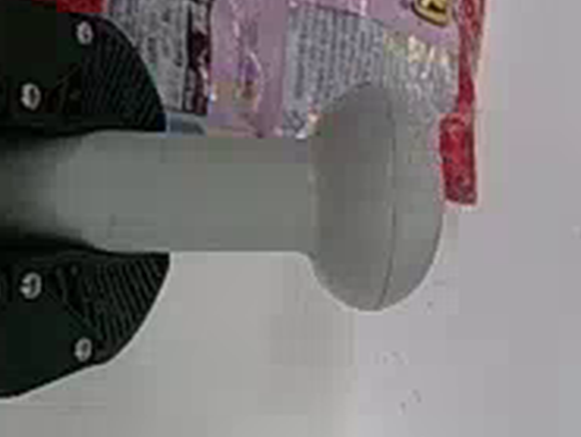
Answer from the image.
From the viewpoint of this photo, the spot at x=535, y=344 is 422 millimeters away.
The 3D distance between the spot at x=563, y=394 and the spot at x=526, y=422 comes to 39 millimeters.
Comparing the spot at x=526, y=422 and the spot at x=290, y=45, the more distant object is the spot at x=526, y=422.
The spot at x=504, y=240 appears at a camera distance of 409 millimeters.
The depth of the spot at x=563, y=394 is 436 millimeters.
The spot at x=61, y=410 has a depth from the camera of 288 millimeters.
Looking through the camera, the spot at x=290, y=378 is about 336 millimeters away.
